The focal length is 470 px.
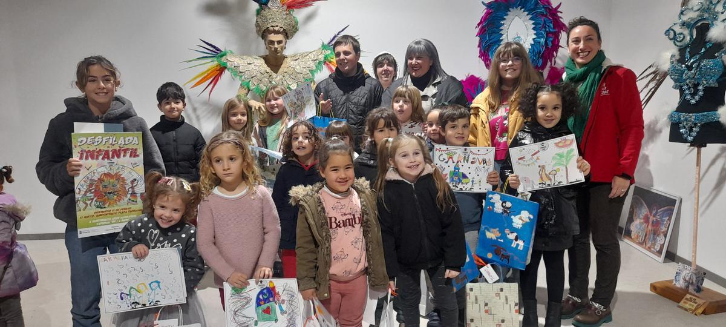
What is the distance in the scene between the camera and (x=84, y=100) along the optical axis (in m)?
2.48

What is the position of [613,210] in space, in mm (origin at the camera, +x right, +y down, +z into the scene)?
(1515, 283, 2850)

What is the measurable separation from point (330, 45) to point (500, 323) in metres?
3.10

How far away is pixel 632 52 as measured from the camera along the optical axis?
4629mm

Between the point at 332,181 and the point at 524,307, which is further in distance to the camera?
the point at 524,307

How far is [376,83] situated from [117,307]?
244 cm

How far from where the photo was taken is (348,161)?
7.45ft

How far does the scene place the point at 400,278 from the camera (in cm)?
247

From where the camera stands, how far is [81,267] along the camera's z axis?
2.47m

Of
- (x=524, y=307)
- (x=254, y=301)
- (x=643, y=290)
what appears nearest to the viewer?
(x=254, y=301)

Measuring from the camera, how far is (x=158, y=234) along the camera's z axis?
2348 millimetres

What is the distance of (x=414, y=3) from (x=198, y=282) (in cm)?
380

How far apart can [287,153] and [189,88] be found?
277 centimetres

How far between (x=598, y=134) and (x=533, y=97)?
0.48m

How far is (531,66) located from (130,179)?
2532 mm

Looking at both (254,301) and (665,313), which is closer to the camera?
(254,301)

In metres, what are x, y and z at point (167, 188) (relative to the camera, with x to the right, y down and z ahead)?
(-0.97, 0.12, 2.35)

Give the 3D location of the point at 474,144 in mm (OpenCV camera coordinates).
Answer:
(741, -127, 3131)

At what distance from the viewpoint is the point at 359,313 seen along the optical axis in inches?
93.5

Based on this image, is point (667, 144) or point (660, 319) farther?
point (667, 144)

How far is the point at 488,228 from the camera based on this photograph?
270 cm

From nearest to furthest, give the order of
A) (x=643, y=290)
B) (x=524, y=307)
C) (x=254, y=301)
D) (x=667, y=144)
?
(x=254, y=301) < (x=524, y=307) < (x=643, y=290) < (x=667, y=144)

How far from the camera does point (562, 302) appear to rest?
3.12 metres
